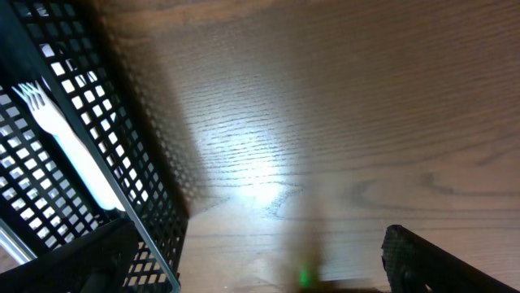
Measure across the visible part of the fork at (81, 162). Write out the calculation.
True size ≈ 15.3 cm
Edges: (24, 83), (114, 207)
Apparent size = √((114 - 24)² + (207 - 83)²) = 153 px
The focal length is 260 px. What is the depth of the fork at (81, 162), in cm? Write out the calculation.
Distance from the camera = focal length · true size / apparent size = 260 · 15.3 / 153 = 26.0 cm
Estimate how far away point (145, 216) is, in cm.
23.5
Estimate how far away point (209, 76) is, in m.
0.243
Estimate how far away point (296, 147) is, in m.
0.271
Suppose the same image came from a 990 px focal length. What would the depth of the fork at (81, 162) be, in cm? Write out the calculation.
Distance from the camera = focal length · true size / apparent size = 990 · 15.3 / 153 = 99.0 cm
